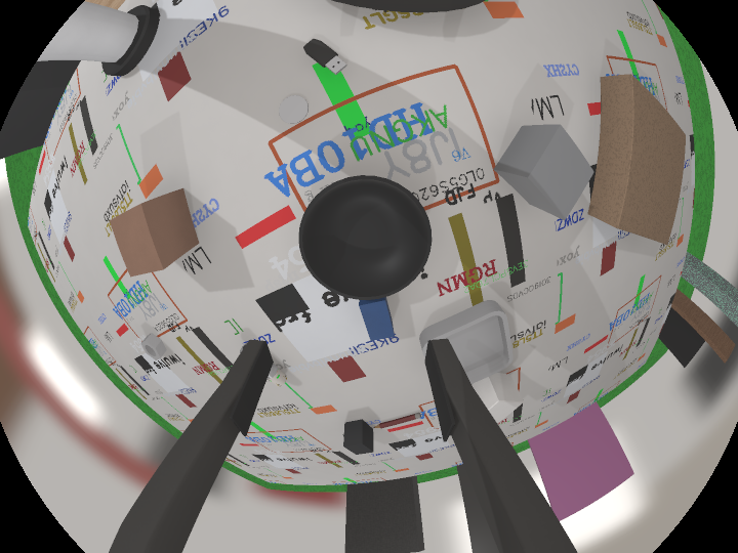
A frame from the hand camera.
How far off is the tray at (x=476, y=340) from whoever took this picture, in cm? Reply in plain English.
The distance between the lens and the tray at (x=476, y=340) is 27.4 centimeters.
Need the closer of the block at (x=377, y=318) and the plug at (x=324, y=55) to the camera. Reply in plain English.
In the comparison between the block at (x=377, y=318) and the plug at (x=324, y=55), the closer to the camera is the plug.
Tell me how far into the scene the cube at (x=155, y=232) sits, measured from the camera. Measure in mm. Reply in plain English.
The camera sees the cube at (x=155, y=232) at a depth of 150 millimeters.
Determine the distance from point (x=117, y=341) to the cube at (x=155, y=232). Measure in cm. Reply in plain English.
The straight-line distance between point (x=117, y=341) and the cube at (x=155, y=232) is 40.0 centimeters.
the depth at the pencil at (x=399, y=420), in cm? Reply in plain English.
The camera is separated from the pencil at (x=399, y=420) by 35.6 centimeters.
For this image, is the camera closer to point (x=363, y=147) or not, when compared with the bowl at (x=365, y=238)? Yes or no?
Yes.
